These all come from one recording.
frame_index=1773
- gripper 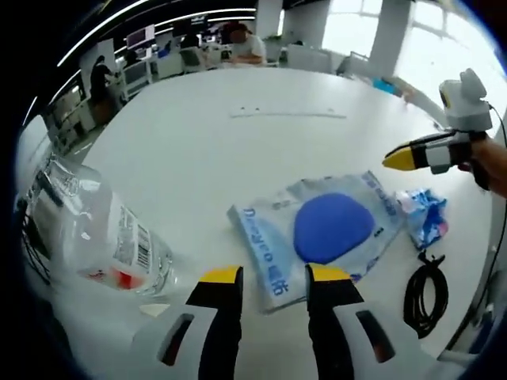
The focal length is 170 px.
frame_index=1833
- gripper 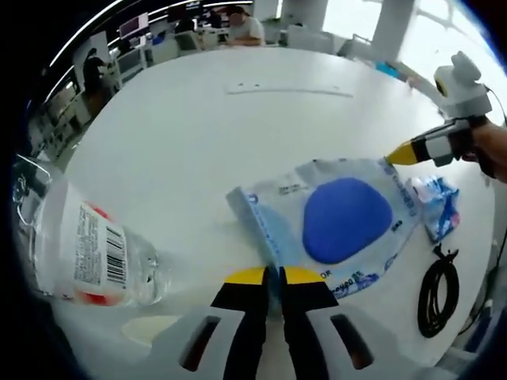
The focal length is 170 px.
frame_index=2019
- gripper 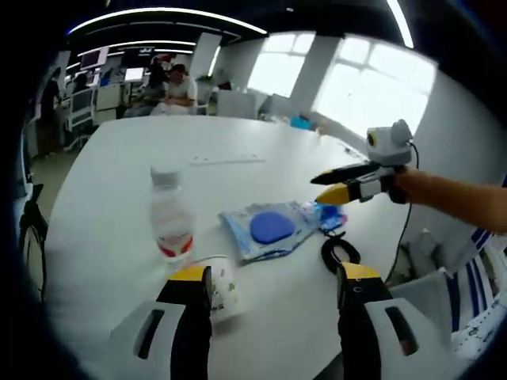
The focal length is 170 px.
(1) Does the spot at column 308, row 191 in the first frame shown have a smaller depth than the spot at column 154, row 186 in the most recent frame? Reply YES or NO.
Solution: NO
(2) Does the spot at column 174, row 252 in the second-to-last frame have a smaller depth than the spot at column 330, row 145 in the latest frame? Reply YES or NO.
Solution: YES
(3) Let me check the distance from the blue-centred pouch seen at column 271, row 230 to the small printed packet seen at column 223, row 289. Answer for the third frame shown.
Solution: About 7.4 inches
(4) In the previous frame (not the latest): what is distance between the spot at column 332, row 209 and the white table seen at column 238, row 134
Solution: About 5.8 inches
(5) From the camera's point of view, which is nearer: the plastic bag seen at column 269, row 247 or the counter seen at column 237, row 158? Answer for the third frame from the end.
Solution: The plastic bag
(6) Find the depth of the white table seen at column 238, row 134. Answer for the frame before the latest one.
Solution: About 8.1 inches
